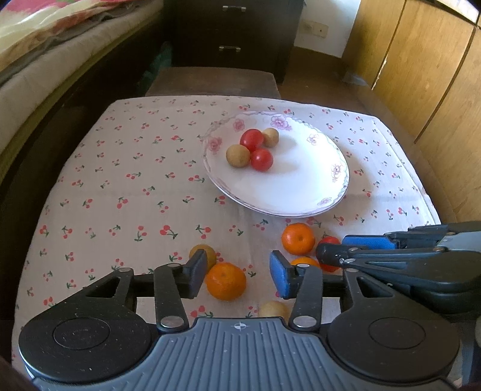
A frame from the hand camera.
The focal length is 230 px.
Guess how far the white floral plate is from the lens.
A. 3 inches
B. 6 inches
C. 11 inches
C.
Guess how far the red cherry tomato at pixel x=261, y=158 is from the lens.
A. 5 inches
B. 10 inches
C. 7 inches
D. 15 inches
B.
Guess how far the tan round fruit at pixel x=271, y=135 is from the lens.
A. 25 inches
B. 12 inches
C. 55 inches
B.
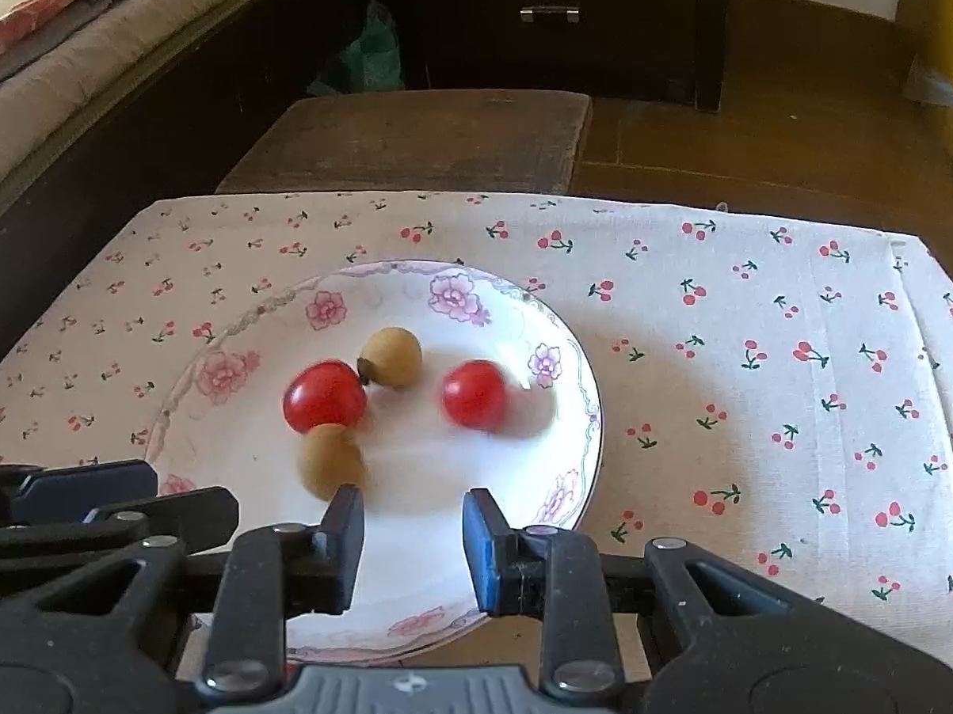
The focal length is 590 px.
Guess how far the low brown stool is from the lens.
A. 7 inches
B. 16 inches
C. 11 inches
B.
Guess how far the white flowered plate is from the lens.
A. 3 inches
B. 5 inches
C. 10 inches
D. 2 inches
C.
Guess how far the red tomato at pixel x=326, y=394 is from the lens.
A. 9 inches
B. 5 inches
A.
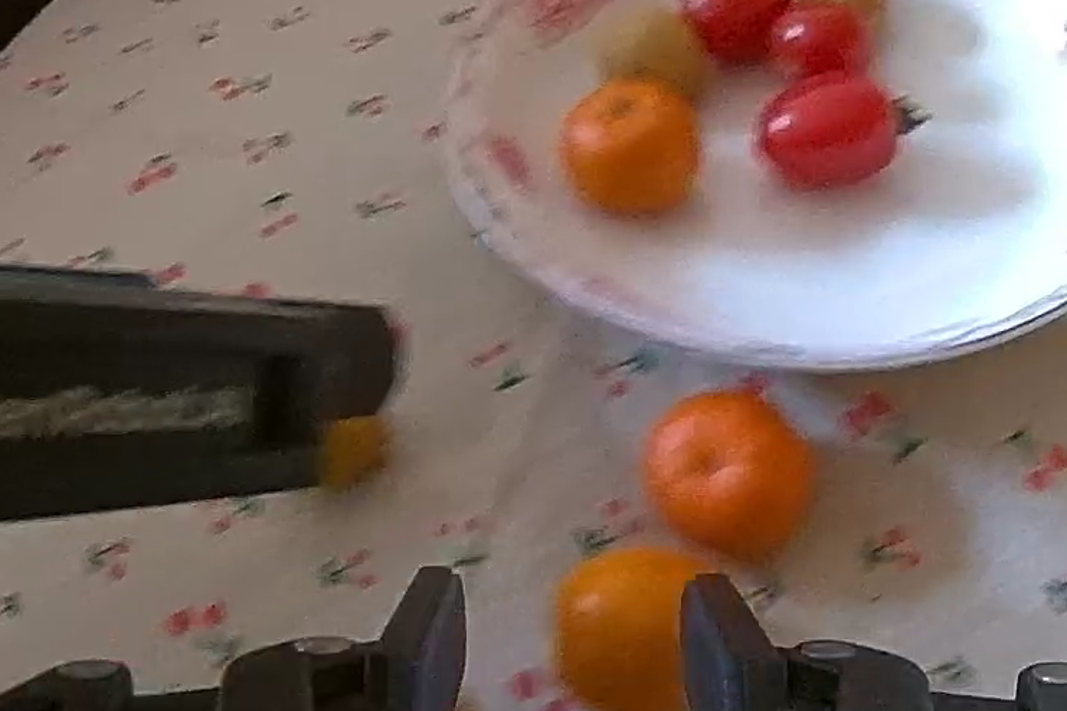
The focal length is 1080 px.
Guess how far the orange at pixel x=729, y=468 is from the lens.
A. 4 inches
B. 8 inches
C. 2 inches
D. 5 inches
B.
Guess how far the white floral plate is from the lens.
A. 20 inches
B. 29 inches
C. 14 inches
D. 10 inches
D.
